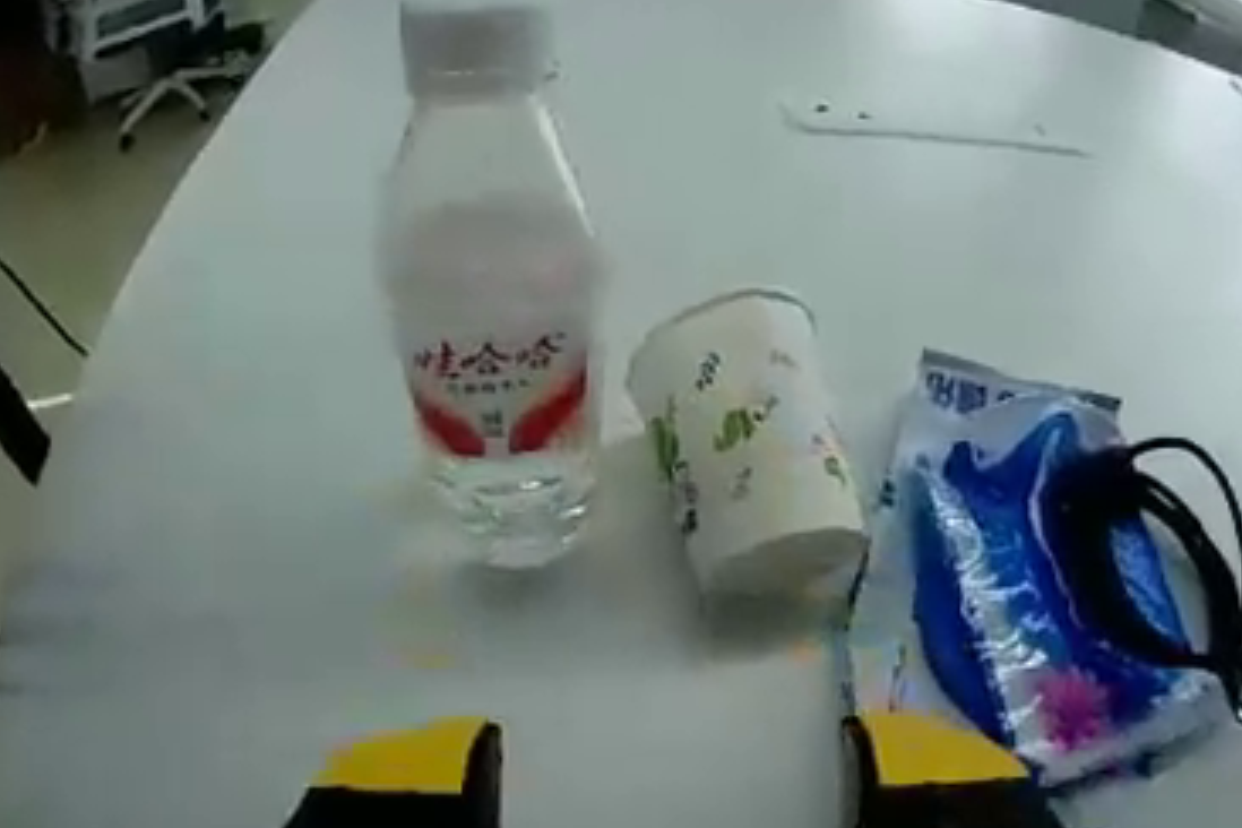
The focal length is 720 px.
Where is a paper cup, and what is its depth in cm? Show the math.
Position in the image: (731, 398)
Opposite edges: (661, 473), (832, 428)
Apparent size = sqrt((832 - 661)^2 + (473 - 428)^2) = 177 px
True size: about 5.3 cm
Depth = focal length * true size / apparent size = 720 * 5.3 / 177 = 21.6 cm
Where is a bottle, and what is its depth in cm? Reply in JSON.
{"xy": [490, 249], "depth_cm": 14.2}
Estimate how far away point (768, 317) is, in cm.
22.1
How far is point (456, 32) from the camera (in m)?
0.113
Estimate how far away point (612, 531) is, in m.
0.245
